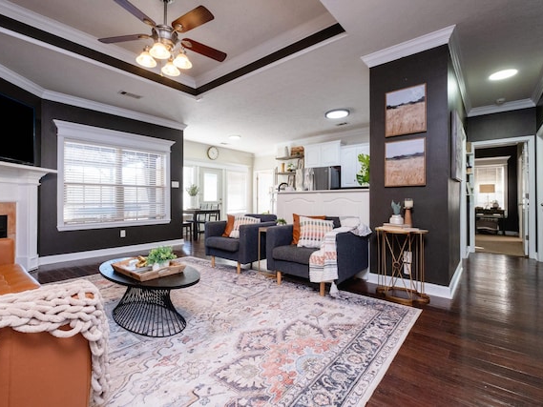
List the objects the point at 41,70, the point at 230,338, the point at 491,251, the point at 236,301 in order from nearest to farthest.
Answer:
1. the point at 230,338
2. the point at 236,301
3. the point at 41,70
4. the point at 491,251

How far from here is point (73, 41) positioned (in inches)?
117

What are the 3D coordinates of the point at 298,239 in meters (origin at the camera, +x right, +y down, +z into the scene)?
(0.32, 0.44, 3.31)

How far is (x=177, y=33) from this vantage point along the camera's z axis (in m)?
2.40

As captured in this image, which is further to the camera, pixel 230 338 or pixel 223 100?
pixel 223 100

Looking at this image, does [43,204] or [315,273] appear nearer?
[315,273]

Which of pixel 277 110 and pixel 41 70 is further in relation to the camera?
pixel 277 110

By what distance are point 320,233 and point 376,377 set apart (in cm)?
176

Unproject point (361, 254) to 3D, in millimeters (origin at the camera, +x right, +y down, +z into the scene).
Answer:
(1004, 581, 3110)

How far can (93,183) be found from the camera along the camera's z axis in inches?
179

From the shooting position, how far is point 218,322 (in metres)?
2.13

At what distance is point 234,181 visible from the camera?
8.70 metres

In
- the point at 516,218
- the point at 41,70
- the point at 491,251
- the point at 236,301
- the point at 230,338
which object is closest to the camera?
the point at 230,338

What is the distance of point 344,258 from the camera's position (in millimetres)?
2797

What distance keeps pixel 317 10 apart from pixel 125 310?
3.37 metres

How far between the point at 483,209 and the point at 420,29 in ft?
26.9

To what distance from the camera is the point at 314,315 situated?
90.3 inches

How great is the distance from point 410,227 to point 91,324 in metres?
2.78

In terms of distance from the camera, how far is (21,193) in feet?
11.5

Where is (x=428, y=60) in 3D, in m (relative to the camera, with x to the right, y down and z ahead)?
(1.58, -1.45, 2.82)

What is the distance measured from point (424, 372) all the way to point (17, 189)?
4.75 m

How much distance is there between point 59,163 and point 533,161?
7508mm

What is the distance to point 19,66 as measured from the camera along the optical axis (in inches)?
125
